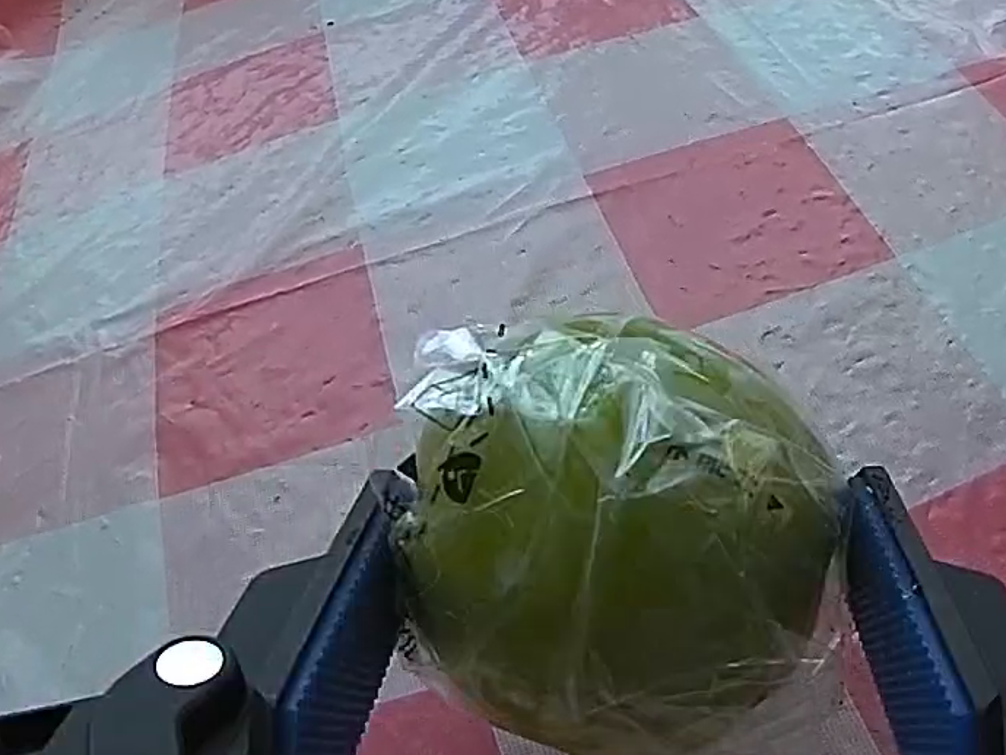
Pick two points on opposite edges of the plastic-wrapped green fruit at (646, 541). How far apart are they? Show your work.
True span ≈ 5.1 cm
Edge pixels: (407, 525), (837, 555)
Span in pixels = sqrt((837 - 407)^2 + (555 - 525)^2) = 431 px
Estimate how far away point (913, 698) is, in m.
0.08
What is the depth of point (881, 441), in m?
0.17
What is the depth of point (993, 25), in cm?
26.4
